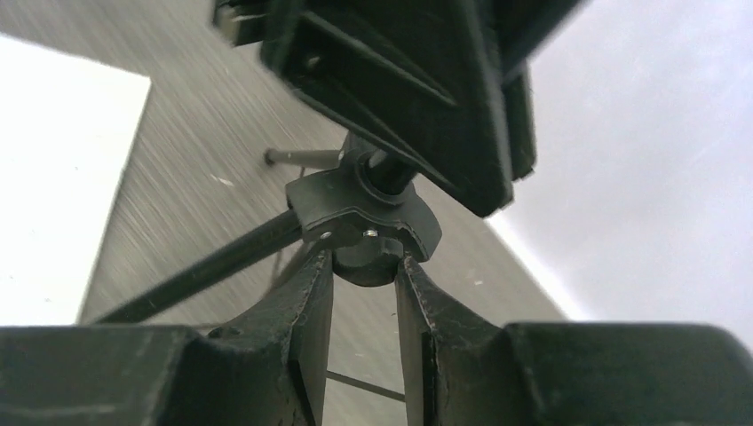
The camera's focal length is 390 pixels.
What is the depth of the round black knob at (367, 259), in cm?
14.5
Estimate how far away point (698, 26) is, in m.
0.395
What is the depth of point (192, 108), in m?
0.443
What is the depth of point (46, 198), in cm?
31.9
